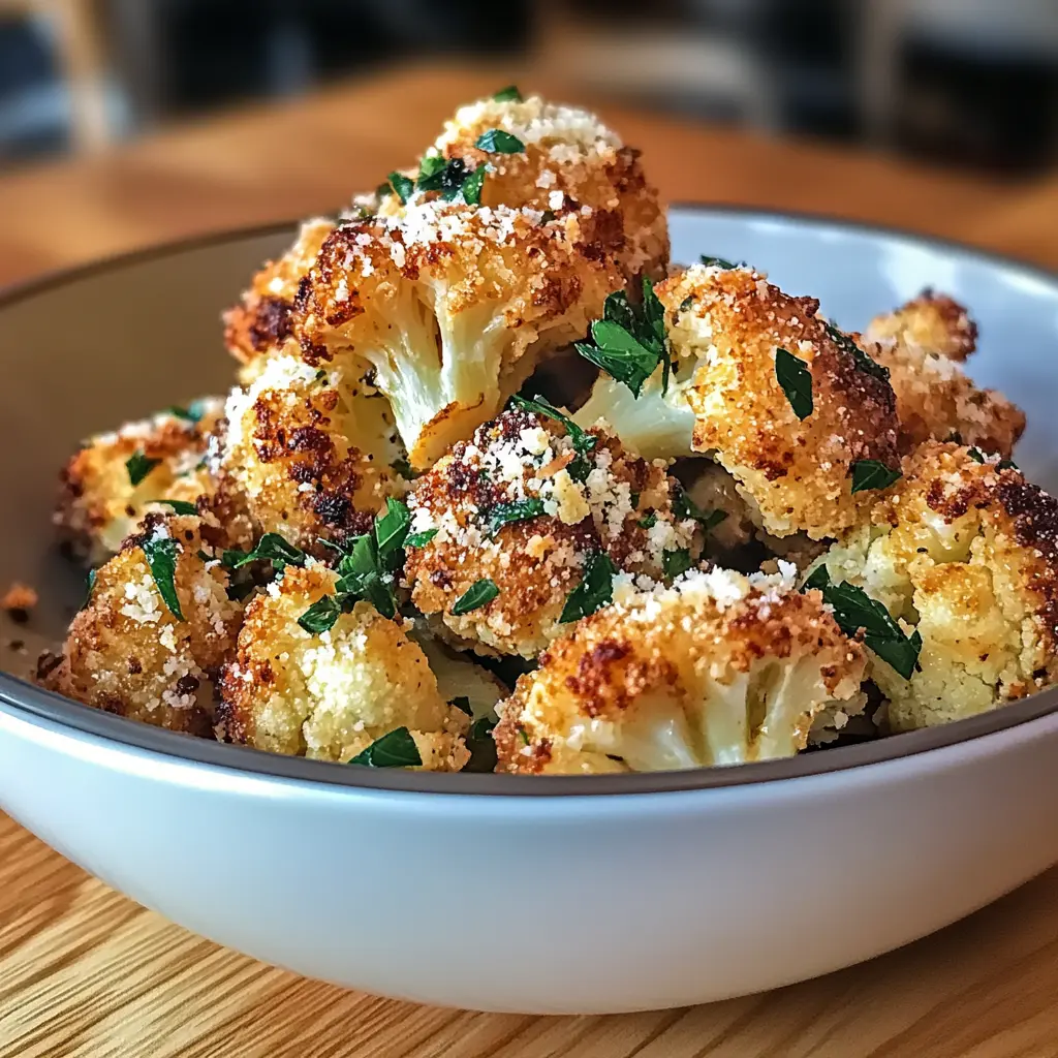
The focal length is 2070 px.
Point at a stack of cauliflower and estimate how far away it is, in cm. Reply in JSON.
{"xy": [560, 496], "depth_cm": 31.5}
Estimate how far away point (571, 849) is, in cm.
26.1
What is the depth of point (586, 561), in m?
0.314
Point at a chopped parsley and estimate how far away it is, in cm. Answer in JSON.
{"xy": [629, 340], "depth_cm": 32.8}
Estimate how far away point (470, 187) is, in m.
0.342
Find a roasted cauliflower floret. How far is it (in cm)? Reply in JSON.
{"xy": [685, 681], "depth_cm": 29.1}
